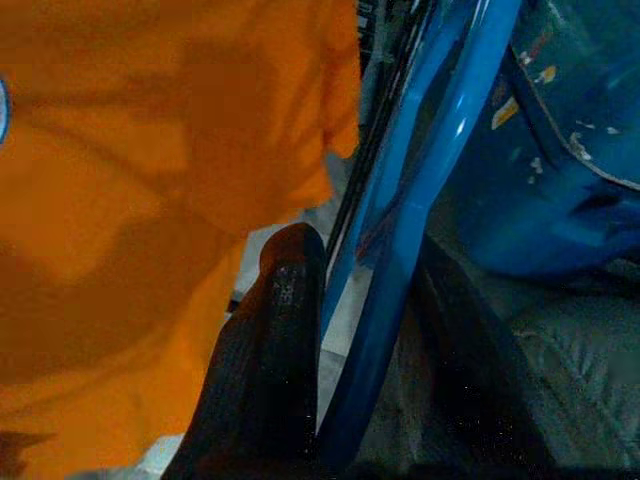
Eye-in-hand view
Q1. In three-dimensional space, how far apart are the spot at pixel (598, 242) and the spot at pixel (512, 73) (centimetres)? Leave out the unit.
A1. 21.6

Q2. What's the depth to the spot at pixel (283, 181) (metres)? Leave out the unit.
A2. 0.294

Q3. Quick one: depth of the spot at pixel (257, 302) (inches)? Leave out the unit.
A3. 2.7

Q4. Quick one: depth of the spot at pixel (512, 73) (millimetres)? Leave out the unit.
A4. 477

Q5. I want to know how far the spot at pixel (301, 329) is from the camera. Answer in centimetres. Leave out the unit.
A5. 6.5

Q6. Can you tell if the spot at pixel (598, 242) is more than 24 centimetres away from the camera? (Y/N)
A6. Y

